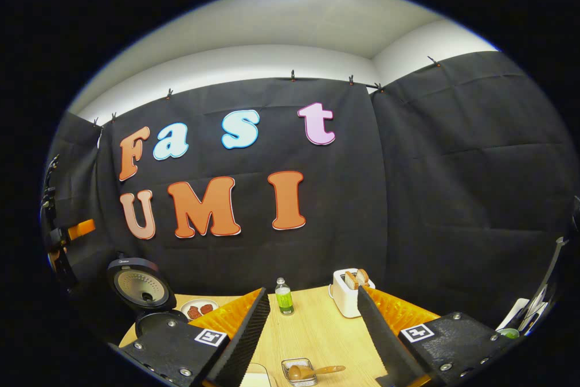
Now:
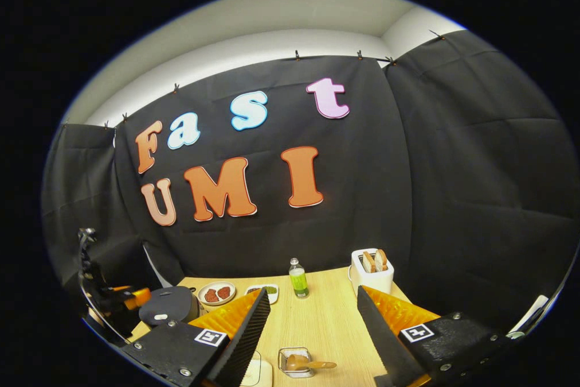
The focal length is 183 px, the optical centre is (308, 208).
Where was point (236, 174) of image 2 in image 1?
[222, 194]
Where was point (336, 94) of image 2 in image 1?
[325, 120]
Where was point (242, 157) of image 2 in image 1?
[229, 177]
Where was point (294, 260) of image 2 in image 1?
[280, 280]
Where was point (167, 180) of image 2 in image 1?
[148, 192]
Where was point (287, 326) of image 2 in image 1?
[279, 343]
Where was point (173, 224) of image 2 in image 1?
[151, 238]
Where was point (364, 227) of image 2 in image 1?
[343, 250]
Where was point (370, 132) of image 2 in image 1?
[353, 160]
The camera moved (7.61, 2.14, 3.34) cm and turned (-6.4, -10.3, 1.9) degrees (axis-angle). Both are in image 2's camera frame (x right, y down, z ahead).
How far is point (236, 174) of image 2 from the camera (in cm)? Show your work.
In image 1: (222, 194)
Lens distortion: too large to triangulate
Depth by eye ≈ 80.0 cm
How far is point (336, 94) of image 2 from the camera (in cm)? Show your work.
In image 1: (325, 120)
Lens distortion: too large to triangulate
Depth by eye ≈ 73.0 cm
